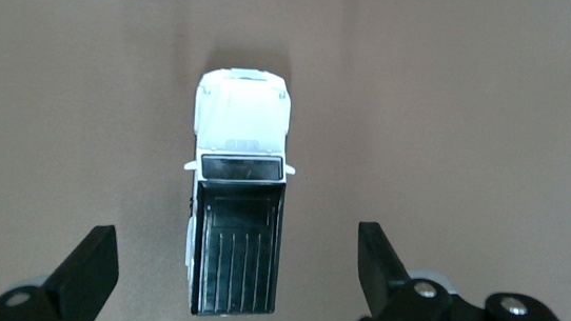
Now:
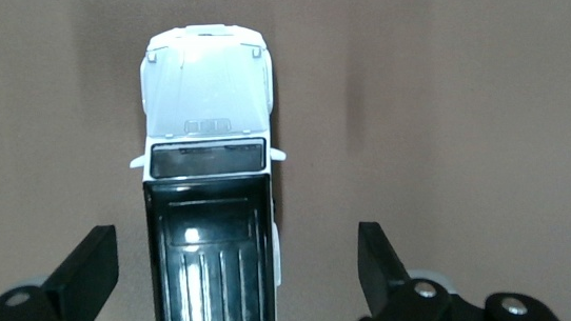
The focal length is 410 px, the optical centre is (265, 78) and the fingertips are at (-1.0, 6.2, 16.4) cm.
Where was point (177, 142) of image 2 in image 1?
[219, 154]
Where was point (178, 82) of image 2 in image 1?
[224, 111]
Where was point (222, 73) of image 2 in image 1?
[256, 107]
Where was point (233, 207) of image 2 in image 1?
[258, 203]
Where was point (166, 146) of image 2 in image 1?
[212, 156]
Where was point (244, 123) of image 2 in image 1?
[268, 145]
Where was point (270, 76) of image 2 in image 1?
[288, 111]
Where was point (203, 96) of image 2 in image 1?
[241, 123]
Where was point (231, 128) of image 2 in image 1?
[258, 148]
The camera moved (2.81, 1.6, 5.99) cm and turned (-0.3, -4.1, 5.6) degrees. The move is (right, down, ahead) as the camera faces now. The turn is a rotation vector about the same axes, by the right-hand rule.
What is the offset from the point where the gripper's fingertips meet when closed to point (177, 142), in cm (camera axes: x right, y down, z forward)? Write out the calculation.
In image 1: (219, 154)
Lens distortion: small
Corrected for the turn = (219, 154) rotated by (0.3, 4.1, -5.6) degrees = (256, 154)
Shift in x = 256 − 177 = 79 px
Pixels from centre = 256 − 265 = -9 px
Depth = (focal length × move right − pixels from centre × move ahead) / shift = (410 × 2.81 − (-9) × 5.99) / 79 = (1152.1 − (-53.91)) / 79 = 1206.01 / 79 = 15.3 cm
Right of the camera = (x − centre x) × depth / focal length = (177 − 265) × 15.3 / 410 = -3.3 cm
Down from the camera = (y − centre y) × depth / focal length = (142 − 78) × 15.3 / 410 = 2.4 cm
From the fingertips = (right, down, depth) − fingertips = (-3.3, 2.4, 15.3) − (-1.0, 6.2, 16.4) = (-2.3, -3.8, -1.1) cm
If I closed now, would that point be between the fingertips? no
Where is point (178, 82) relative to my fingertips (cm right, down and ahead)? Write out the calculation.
In image 1: (224, 111)
Lens distortion: small
Corrected for the turn = (224, 111) rotated by (0.3, 4.1, -5.6) degrees = (257, 111)
Shift in x = 257 − 178 = 79 px
Pixels from centre = 257 − 265 = -8 px
Depth = (focal length × move right − pixels from centre × move ahead) / shift = (410 × 2.81 − (-8) × 5.99) / 79 = (1152.1 − (-47.92)) / 79 = 1200.02 / 79 = 15.2 cm
Right of the camera = (x − centre x) × depth / focal length = (178 − 265) × 15.2 / 410 = -3.2 cm
Down from the camera = (y − centre y) × depth / focal length = (82 − 78) × 15.2 / 410 = 0.1 cm
From the fingertips = (right, down, depth) − fingertips = (-3.2, 0.1, 15.2) − (-1.0, 6.2, 16.4) = (-2.2, -6.1, -1.2) cm
If I closed now, would that point be between the fingertips? no
